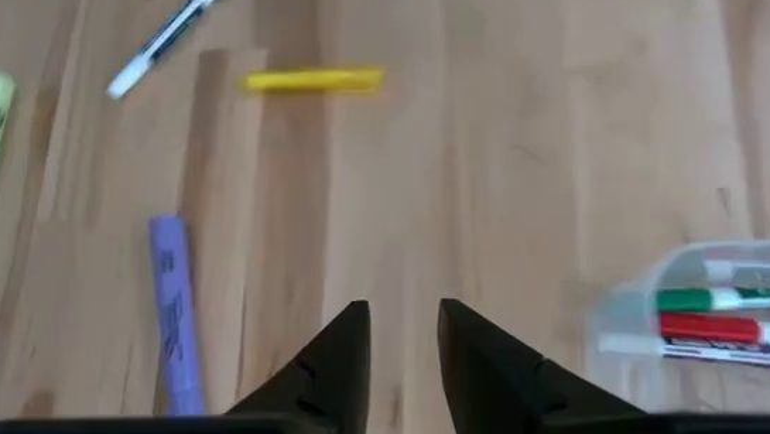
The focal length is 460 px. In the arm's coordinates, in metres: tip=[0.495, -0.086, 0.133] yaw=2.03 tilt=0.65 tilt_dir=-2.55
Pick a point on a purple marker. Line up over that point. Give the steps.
Purple marker: at (175, 317)
Where the gripper would land: (410, 346)
Offset right in the picture ≈ -0.119 m
Offset up in the picture ≈ 0.014 m
Picture right, in the arm's axes = (cos(yaw), sin(yaw)) = (cos(2.03), sin(2.03)) = (-0.443, 0.896)
Picture up, in the arm's axes = (-sin(yaw), cos(yaw)) = (-0.896, -0.443)
Move = offset right * picture right + offset up * picture up = -0.119 * (-0.443, 0.896) + 0.014 * (-0.896, -0.443) = (0.040, -0.113) m
Target = tip + move = (0.495, -0.086) + (0.040, -0.113) = (0.535, -0.199) m
Length of the move = sqrt(0.040^2 + (-0.113)^2) = 0.120 m
Lined up before moving (within 0.02 m)? 0.120 >= 0.02, so no
